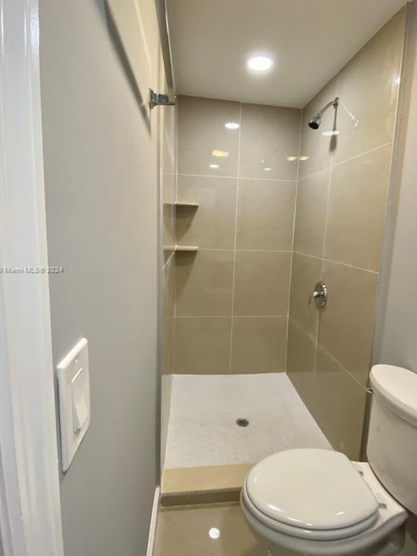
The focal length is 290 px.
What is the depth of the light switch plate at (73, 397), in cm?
38.1
